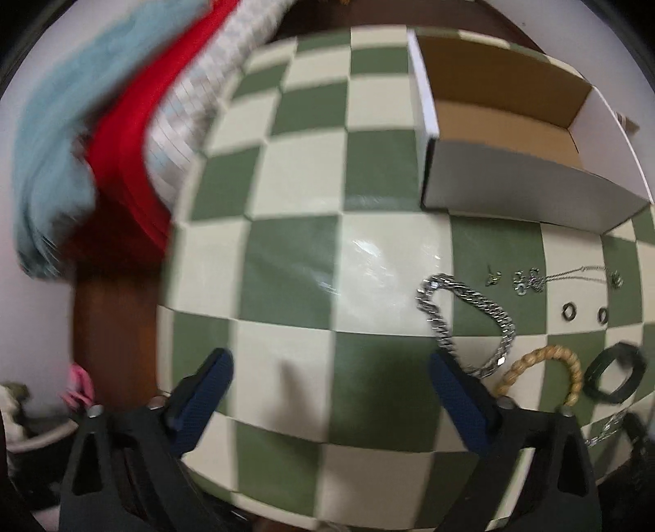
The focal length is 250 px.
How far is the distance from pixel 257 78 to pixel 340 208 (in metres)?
0.227

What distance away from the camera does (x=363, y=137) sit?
171 mm

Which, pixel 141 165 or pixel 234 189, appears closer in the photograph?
pixel 234 189

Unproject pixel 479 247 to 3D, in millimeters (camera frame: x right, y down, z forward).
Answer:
(94, -19, 137)

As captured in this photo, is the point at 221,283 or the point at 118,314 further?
the point at 118,314

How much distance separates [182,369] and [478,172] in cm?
24.2

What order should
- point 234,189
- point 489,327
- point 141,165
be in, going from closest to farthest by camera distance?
point 489,327 → point 234,189 → point 141,165

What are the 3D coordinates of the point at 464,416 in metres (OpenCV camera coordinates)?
(0.048, 0.050, 0.071)

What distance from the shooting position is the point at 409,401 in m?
0.132

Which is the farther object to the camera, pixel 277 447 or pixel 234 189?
pixel 234 189

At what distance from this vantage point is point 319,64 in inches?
8.04

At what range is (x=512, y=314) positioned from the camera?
4.90 inches

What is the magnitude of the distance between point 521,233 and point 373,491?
0.659ft

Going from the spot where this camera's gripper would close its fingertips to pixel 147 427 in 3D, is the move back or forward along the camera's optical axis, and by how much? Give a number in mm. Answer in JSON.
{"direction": "back", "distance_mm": 80}

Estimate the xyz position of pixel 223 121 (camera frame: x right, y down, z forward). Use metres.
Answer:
(-0.115, -0.170, 0.218)

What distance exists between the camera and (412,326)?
0.459 ft

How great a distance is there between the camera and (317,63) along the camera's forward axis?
206mm

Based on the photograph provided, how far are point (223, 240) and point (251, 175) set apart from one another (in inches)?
2.33

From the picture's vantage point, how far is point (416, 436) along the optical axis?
0.413 ft

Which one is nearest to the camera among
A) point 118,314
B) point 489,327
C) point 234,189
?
point 489,327

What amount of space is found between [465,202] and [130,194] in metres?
0.384

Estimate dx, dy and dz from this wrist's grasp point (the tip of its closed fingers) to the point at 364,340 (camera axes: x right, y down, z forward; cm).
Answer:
(2.1, 0.2, 1.5)

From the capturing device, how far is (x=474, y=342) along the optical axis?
128 millimetres

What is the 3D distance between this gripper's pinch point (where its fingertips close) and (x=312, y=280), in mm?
45

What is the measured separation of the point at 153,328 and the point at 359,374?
0.884 m

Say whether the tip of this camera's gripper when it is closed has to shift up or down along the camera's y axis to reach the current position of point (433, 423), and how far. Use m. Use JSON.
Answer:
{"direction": "down", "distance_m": 0.054}

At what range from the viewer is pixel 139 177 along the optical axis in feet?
0.767
